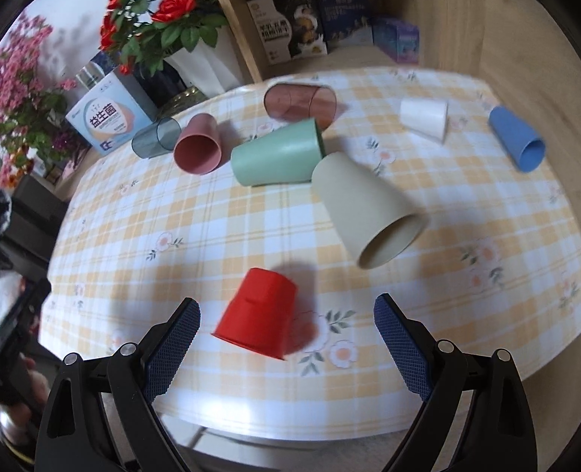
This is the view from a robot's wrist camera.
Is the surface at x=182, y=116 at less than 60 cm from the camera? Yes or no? Yes.
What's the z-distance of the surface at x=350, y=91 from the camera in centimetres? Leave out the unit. 35.8
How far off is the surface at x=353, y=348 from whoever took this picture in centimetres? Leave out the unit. 18.6
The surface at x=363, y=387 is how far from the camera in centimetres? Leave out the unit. 16.8
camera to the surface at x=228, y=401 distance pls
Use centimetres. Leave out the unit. 18.4
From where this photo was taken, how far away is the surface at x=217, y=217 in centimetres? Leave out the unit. 28.8
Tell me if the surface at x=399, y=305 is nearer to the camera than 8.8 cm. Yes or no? No.
